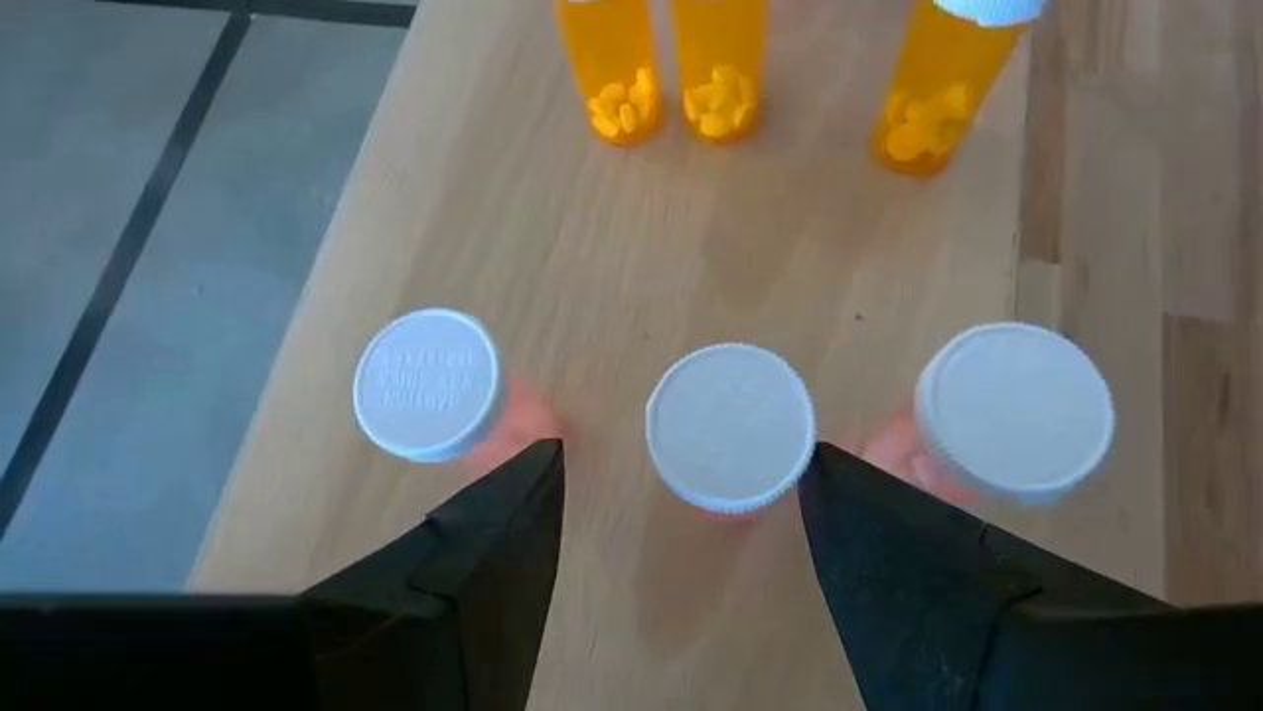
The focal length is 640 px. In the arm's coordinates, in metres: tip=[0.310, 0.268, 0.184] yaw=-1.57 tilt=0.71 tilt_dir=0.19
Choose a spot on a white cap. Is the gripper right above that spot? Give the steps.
White cap: at (731, 415)
Going straight down, the gripper lands at: (694, 472)
Offset right in the picture ≈ 0.007 m
Offset up in the picture ≈ 0.006 m
Picture right, in the arm's axes = (cos(yaw), sin(yaw)) = (cos(-1.57), sin(-1.57)) = (0.001, -1.000)
Picture up, in the arm's axes = (-sin(yaw), cos(yaw)) = (1.000, 0.001)
Move = offset right × picture right + offset up × picture up = 0.007 × (0.001, -1.000) + 0.006 × (1.000, 0.001) = (0.006, -0.007) m
Target = tip + move = (0.310, 0.268) + (0.006, -0.007) = (0.316, 0.261) m
Length of the move = √(0.006² + (-0.007)²) = 0.009 m
Lined up (within 0.02 m)? 0.009 < 0.02, so yes
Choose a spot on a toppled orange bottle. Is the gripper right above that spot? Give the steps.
Toppled orange bottle: at (731, 40)
Going straight down, the gripper lands at: (694, 472)
Offset right in the picture ≈ 0.011 m
Offset up in the picture ≈ 0.103 m
Picture right, in the arm's axes = (cos(yaw), sin(yaw)) = (cos(-1.57), sin(-1.57)) = (0.001, -1.000)
Picture up, in the arm's axes = (-sin(yaw), cos(yaw)) = (1.000, 0.001)
Move = offset right × picture right + offset up × picture up = 0.011 × (0.001, -1.000) + 0.103 × (1.000, 0.001) = (0.103, -0.011) m
Target = tip + move = (0.310, 0.268) + (0.103, -0.011) = (0.413, 0.257) m
Length of the move = √(0.103² + (-0.011)²) = 0.104 m
Lined up (within 0.02 m)? 0.104 ≥ 0.02, so no
